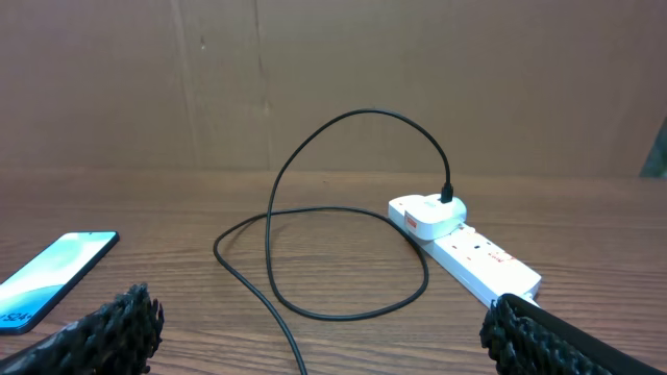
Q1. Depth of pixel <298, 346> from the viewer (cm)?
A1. 29.7

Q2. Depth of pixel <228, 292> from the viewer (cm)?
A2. 35.9

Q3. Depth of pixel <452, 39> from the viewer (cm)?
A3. 53.2

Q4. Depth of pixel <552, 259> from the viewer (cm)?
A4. 39.5

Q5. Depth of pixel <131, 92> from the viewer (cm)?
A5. 61.8

